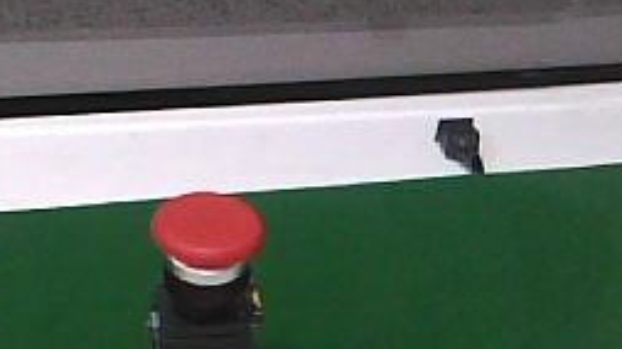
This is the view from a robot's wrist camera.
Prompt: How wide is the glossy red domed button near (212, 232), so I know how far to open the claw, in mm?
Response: 38

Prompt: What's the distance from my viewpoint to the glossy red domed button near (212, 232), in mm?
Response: 408

